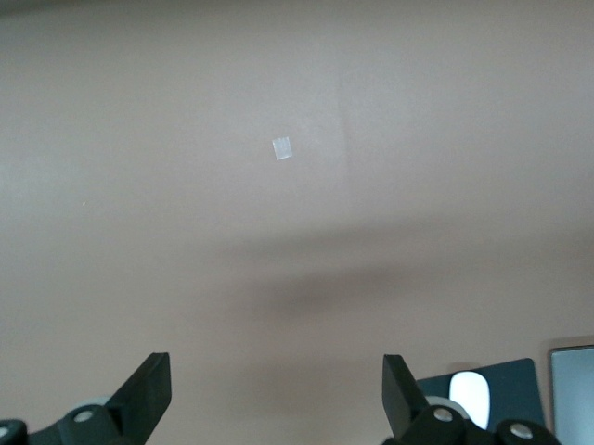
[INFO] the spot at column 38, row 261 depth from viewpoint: 23.1 in
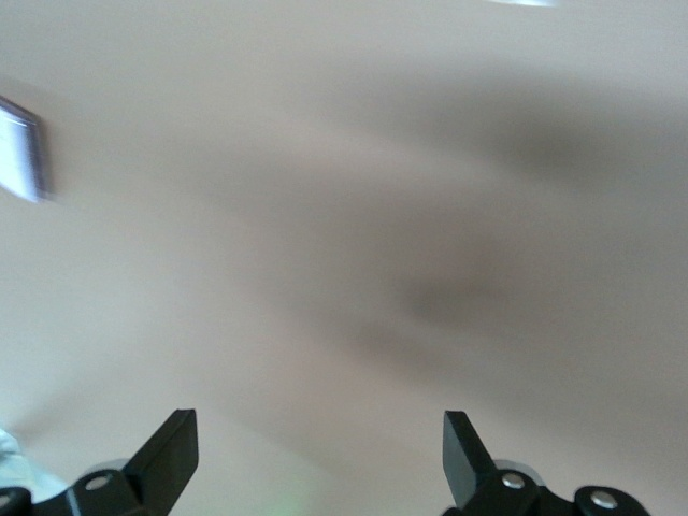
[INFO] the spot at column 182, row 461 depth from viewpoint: 5.4 in
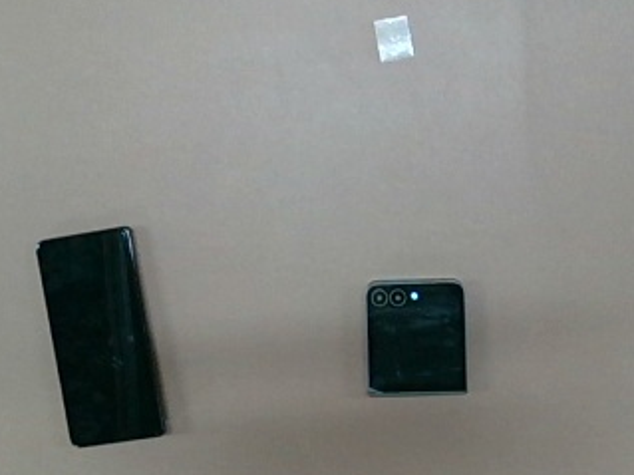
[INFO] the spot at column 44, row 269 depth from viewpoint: 22.6 in
